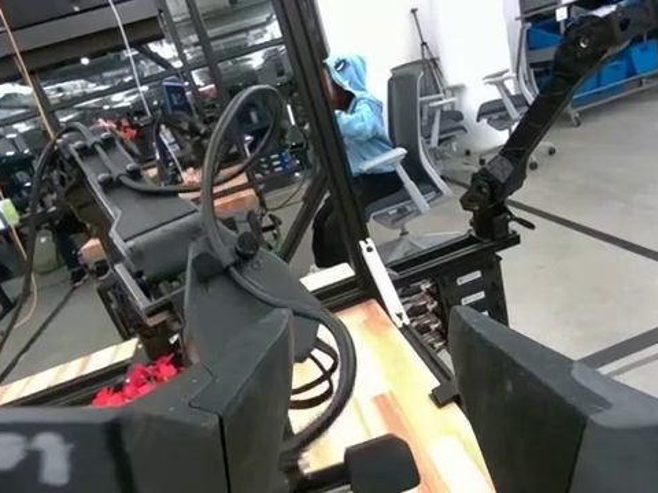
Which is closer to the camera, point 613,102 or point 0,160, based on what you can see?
point 0,160

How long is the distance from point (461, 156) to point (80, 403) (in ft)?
12.388

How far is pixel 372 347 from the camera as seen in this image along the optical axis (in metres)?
0.628

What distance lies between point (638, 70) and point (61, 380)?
5.618 m

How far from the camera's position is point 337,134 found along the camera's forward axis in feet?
2.185

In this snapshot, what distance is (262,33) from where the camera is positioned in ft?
13.809

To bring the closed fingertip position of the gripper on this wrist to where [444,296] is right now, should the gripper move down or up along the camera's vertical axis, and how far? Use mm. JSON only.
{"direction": "down", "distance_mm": 68}

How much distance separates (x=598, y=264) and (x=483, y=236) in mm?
1790

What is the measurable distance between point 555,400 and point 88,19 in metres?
4.457

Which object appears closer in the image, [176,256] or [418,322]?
[176,256]

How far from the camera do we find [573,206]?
2886 millimetres

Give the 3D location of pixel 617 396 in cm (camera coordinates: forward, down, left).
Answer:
(6.2, 2.1, -4.1)

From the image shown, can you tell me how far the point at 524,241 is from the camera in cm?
267.0

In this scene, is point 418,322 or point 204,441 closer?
point 204,441

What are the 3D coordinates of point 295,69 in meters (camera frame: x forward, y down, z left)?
(0.628, -0.251, 0.047)

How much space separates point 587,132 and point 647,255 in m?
2.596

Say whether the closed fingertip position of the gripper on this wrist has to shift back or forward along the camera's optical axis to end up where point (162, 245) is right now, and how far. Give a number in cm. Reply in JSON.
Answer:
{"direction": "forward", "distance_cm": 17.8}

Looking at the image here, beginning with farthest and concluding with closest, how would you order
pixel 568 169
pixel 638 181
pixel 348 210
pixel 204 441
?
1. pixel 568 169
2. pixel 638 181
3. pixel 348 210
4. pixel 204 441

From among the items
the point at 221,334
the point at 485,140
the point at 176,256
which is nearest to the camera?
the point at 221,334

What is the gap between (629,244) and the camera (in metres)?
2.275

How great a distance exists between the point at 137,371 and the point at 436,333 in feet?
1.659

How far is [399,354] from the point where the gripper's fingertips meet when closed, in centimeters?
51.0

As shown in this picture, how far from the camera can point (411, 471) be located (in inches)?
9.58

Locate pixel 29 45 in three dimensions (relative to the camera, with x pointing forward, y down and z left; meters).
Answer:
(3.573, -1.615, 2.408)

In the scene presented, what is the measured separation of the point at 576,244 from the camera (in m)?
2.454

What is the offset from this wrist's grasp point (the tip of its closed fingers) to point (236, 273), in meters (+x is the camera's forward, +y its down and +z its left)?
(0.110, -0.007, 0.057)

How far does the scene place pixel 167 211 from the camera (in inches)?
12.43
